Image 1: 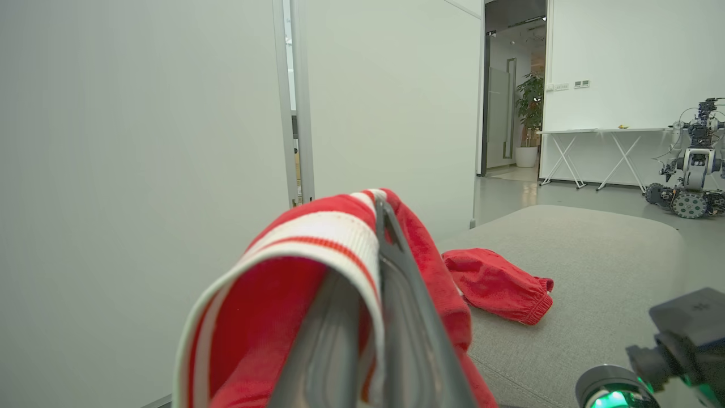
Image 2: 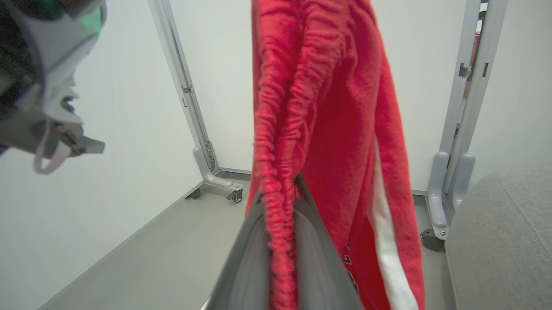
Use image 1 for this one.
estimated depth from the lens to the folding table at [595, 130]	3.05m
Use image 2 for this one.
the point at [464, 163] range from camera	0.63m
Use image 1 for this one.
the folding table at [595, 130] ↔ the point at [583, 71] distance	0.68m
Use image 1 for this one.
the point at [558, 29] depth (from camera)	3.13m
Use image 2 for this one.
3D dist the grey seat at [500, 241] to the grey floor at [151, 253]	0.97m
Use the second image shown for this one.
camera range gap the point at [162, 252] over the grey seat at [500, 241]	0.47m
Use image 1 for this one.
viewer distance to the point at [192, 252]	0.65m
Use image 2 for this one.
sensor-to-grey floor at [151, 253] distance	0.78m
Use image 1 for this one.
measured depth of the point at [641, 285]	0.53m
